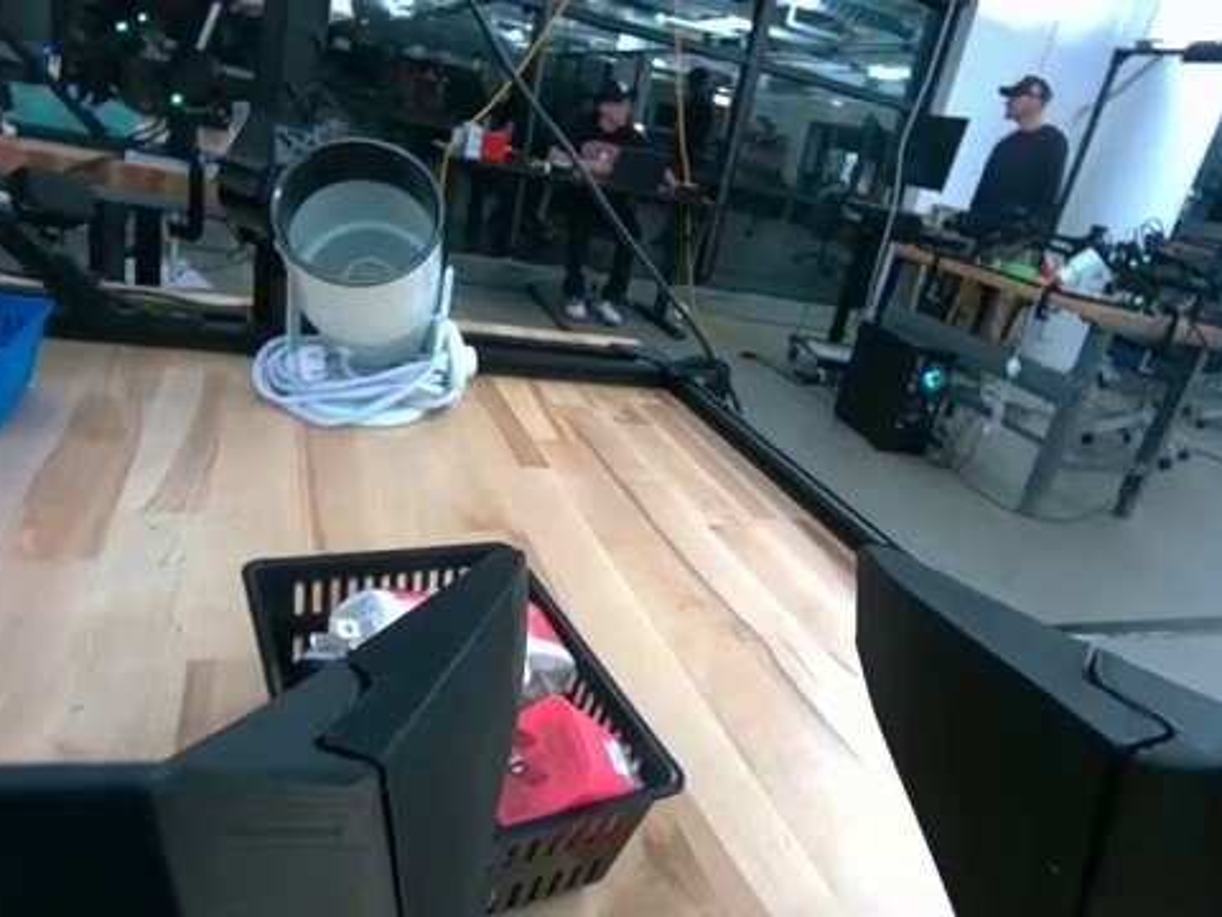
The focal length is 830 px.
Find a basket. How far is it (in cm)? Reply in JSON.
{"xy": [558, 852], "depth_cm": 25.4}
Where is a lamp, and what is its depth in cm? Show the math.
Position in the image: (383, 368)
Endpoints: (364, 141), (364, 424)
Apparent size = 424 − 141 = 283 px
Real size ≈ 19.9 cm
Depth = focal length × real size ÷ apparent size = 830 × 19.9 ÷ 283 = 58.4 cm
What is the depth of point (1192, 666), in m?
2.197
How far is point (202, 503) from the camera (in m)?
0.458
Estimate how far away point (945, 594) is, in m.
0.087
